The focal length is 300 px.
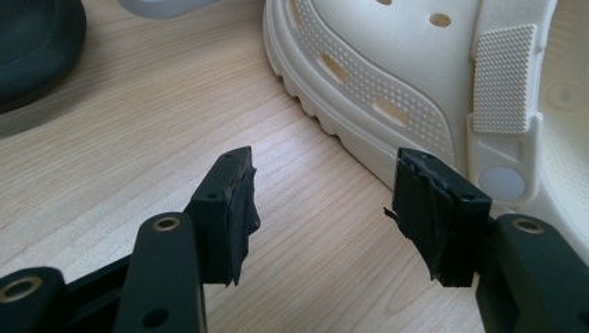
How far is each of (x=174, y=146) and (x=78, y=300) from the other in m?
0.101

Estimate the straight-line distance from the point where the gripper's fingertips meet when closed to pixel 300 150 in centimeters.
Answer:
5.8

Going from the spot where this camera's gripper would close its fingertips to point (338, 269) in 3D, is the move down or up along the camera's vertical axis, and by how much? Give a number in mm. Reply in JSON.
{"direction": "down", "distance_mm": 49}

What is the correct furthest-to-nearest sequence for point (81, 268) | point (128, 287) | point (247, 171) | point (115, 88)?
point (115, 88) > point (81, 268) > point (247, 171) > point (128, 287)

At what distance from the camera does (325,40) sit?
5.68 inches

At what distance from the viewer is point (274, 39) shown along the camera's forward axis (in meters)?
0.168

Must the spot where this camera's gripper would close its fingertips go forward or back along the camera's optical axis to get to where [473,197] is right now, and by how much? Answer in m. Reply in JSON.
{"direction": "back", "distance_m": 0.041}

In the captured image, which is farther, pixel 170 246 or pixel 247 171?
pixel 247 171

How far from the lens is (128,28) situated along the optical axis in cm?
17.3

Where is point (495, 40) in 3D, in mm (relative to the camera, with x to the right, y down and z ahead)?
(71, -45, 106)

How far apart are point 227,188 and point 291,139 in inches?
3.76

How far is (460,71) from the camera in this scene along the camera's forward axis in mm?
119

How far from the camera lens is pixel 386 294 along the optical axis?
0.149m

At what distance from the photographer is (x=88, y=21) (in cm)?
16.9

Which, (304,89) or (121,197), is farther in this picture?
(304,89)

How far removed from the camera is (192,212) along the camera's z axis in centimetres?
7.3

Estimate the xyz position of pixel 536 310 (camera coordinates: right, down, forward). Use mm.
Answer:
(41, 24, 50)

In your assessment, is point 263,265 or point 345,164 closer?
point 263,265

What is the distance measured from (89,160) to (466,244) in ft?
0.514

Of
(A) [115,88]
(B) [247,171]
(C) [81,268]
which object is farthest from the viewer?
(A) [115,88]

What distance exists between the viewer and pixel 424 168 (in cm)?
8.5

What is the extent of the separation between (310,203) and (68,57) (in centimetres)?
13.4

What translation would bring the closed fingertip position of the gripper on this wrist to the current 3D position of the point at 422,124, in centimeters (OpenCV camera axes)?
(4.7, -2.1, 2.2)

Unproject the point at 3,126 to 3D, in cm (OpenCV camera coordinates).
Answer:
(-13.5, -1.8, 13.9)

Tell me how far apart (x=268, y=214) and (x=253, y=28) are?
0.121m

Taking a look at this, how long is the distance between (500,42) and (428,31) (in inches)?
1.13

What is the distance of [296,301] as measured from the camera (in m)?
0.139
